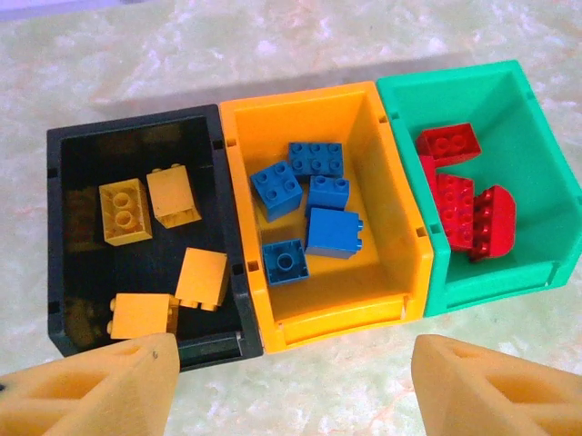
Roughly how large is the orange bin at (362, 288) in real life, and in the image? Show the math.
Physical size ≈ 18.0 cm
Edge pixels: (308, 91), (352, 330)
Apparent size = √((352 - 308)² + (330 - 91)²) = 243 px
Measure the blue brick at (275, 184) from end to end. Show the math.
Physical size ≈ 4.3 cm
Edge pixels: (267, 167), (288, 213)
Apparent size = √((288 - 267)² + (213 - 167)²) = 51 px
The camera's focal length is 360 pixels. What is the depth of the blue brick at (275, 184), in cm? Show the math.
Distance = focal length · physical size / apparent size = 360 · 4.3 / 51 = 30.4 cm
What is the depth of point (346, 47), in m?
0.378
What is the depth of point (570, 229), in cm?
25.7
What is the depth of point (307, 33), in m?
0.382
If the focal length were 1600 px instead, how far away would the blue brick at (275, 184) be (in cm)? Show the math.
Distance = focal length · physical size / apparent size = 1600 · 4.3 / 51 = 134.9 cm
